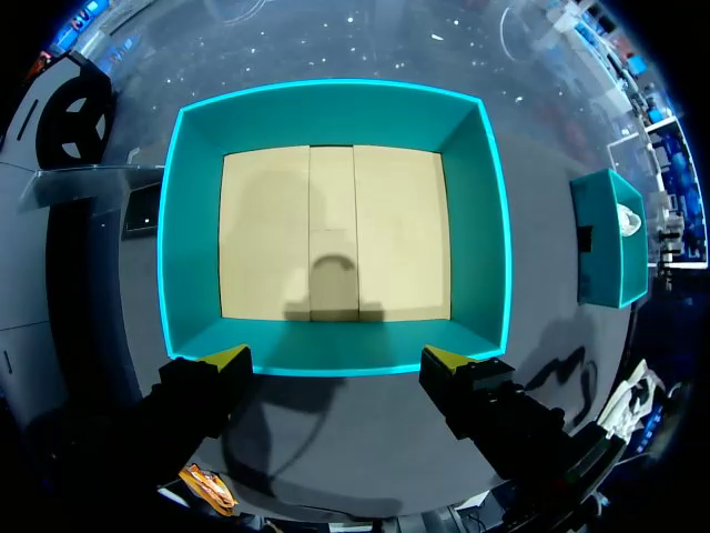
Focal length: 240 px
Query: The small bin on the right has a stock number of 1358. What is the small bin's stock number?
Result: 1358
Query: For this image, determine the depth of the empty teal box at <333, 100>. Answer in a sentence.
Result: In this image, the depth of the empty teal box at <333, 100> is roughly 22.4 cm.
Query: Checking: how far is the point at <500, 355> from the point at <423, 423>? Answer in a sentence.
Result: Taking depth into account, the point at <500, 355> and the point at <423, 423> are 19.2 cm apart.
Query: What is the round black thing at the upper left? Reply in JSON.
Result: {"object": "spoked wheel"}
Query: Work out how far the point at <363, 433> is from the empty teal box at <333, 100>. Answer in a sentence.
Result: The direct distance between the point at <363, 433> and the empty teal box at <333, 100> works out to 50.6 cm.
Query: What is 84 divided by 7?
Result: 12
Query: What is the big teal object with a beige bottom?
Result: It is an open, empty box.
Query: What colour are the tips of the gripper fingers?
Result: Yellow
